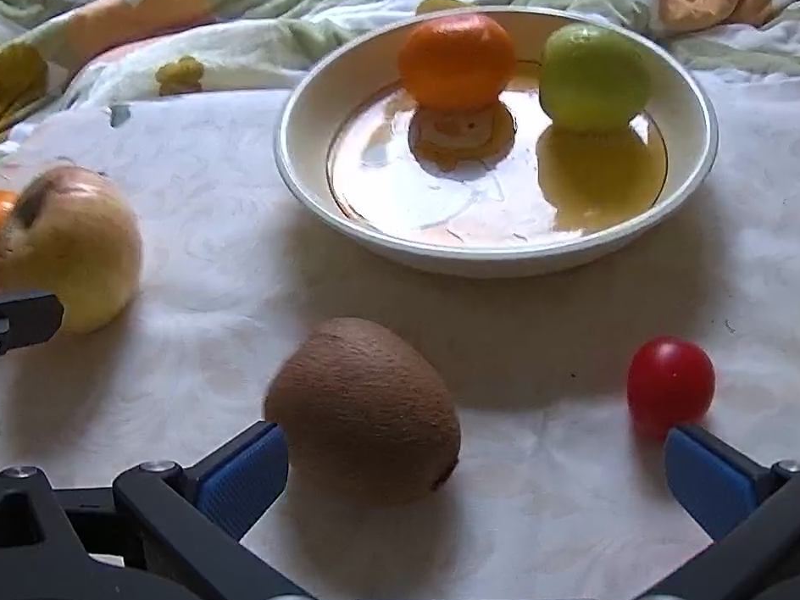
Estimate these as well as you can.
Which side of the image would the green apple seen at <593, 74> move toward on its way to the bowl seen at <344, 85>, the left or the right? Return JSON.
Answer: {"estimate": "left"}
Toward which side of the frame must the red cherry tomato seen at <669, 387> be moved to get to the brown kiwi? Say left or right. Return JSON.
Answer: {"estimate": "left"}
Considering only the image's vertical axis, to reach the bowl seen at <344, 85>, which way does the brown kiwi need to move? Return JSON.
Answer: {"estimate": "up"}
Relative to the brown kiwi, is the small orange fruit seen at <457, 62> up or down in the image? Return JSON.
Answer: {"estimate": "up"}
How should the red cherry tomato seen at <669, 387> be displaced, using the camera's left/right, up/down and forward/back directions, so that it sits where the small orange fruit seen at <457, 62> is? Use centimetres. Roughly is fine. Positive means left and up and forward. Return JSON.
Answer: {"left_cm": 7, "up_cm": 13, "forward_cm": 10}
The bowl seen at <344, 85> is fixed in place. Closer to the camera or farther from it: which way does the red cherry tomato seen at <669, 387> have to go to reach it? Return JSON.
Answer: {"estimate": "farther"}
The green apple doesn't move, so does the brown kiwi have to travel farther from the camera or closer to the camera to get to it? Return JSON.
Answer: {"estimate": "farther"}
